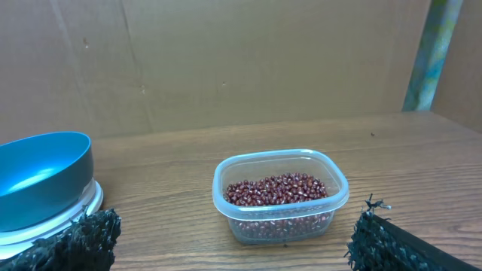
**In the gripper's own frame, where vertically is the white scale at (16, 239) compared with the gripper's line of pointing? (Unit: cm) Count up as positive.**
-16.3

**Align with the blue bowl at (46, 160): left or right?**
left

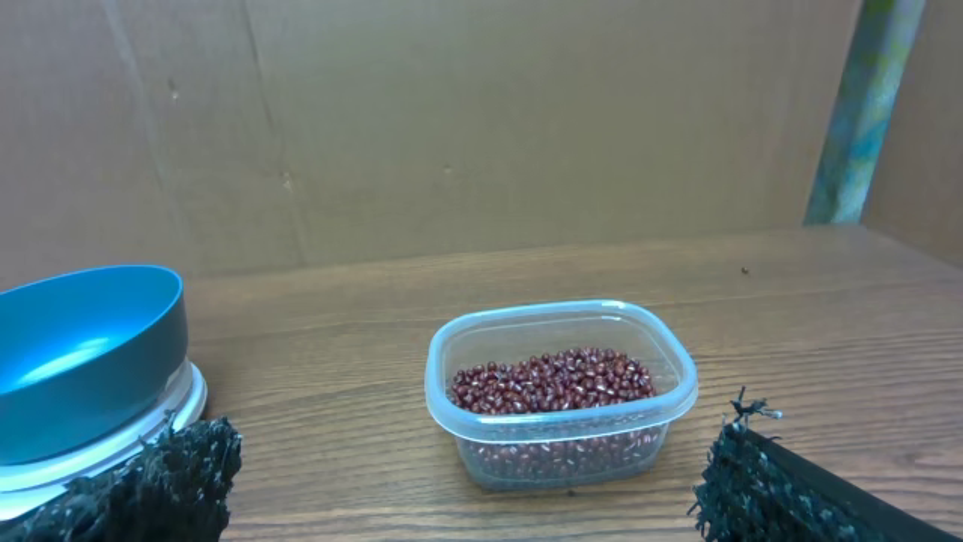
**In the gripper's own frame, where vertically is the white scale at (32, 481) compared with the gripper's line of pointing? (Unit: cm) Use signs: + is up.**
-16.3

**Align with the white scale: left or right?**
left

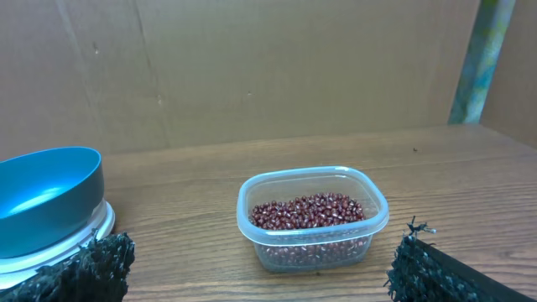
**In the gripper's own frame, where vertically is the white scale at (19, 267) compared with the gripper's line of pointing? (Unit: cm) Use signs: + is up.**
-16.3

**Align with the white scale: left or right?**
left

